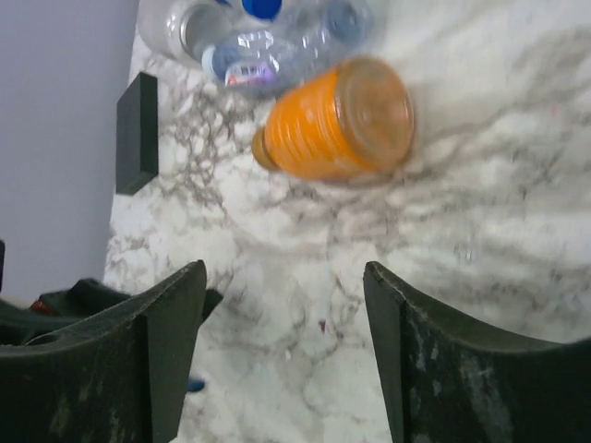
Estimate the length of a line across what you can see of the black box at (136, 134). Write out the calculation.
Actual size ≈ 17.1 cm
Opposite edges: (136, 191), (138, 74)
Apparent size = √((138 - 136)² + (191 - 74)²) = 117 px
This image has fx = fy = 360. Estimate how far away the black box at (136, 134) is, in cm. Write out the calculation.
Depth = focal length × actual size / apparent size = 360 × 17.1 / 117 = 52.6 cm
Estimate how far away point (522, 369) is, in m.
0.047
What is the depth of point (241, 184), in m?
0.354
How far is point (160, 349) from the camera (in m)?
0.099
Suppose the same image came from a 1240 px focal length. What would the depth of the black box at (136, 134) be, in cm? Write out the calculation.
Depth = focal length × actual size / apparent size = 1240 × 17.1 / 117 = 181.2 cm
